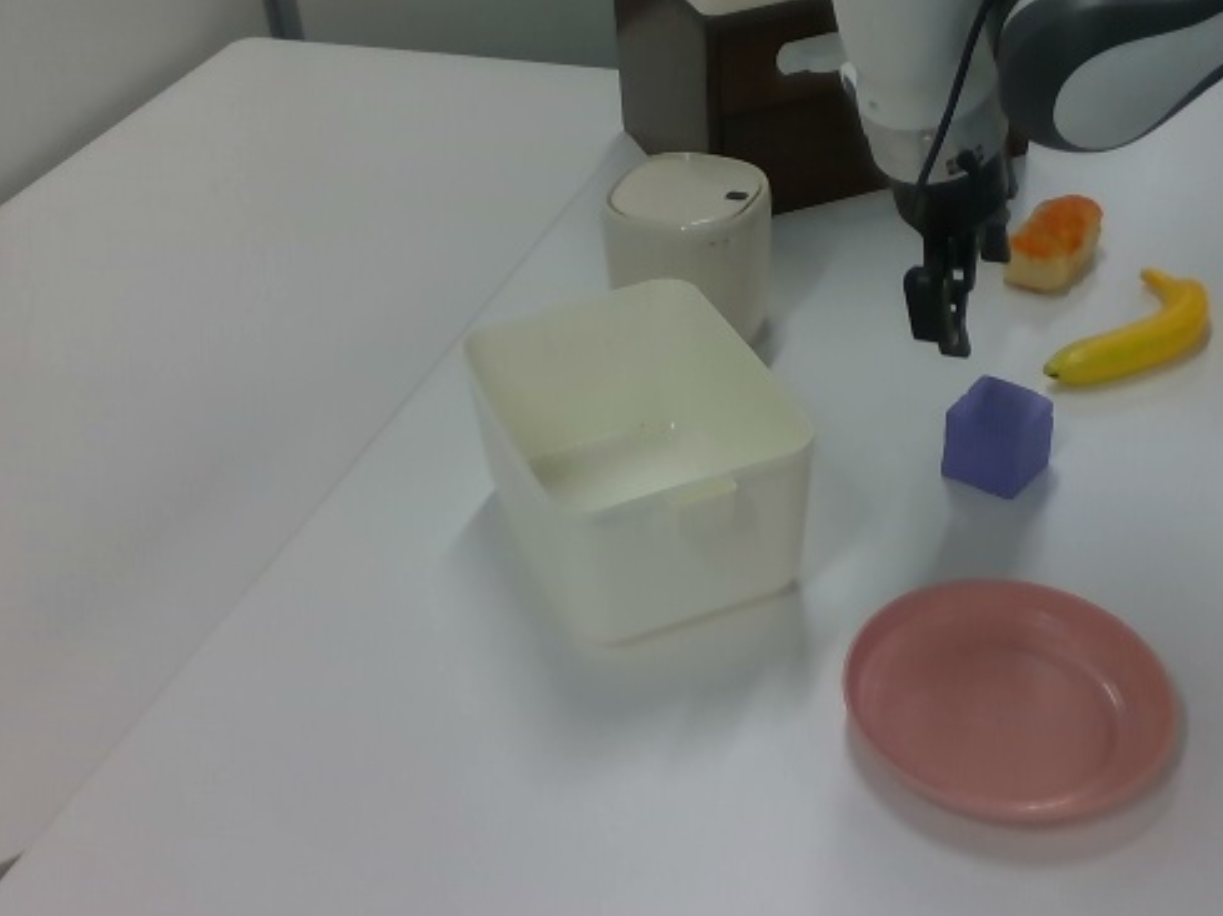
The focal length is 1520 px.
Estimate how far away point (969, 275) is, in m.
1.035
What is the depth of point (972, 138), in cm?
93.7
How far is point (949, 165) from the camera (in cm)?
94.9
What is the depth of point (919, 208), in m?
0.996
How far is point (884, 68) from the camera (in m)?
0.895
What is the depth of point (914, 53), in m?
0.881
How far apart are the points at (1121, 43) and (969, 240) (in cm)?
25.3
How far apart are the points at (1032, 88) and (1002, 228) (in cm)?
29.1
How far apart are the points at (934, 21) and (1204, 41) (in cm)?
14.8
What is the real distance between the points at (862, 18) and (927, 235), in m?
0.189
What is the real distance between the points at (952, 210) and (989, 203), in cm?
2.6
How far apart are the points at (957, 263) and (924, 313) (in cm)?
4.0
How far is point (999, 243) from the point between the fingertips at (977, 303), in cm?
4.7
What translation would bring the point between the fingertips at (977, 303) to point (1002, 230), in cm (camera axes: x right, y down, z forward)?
1.6, -5.2, -1.0
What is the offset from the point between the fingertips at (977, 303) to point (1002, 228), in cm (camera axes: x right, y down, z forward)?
1.5, -5.3, -1.2
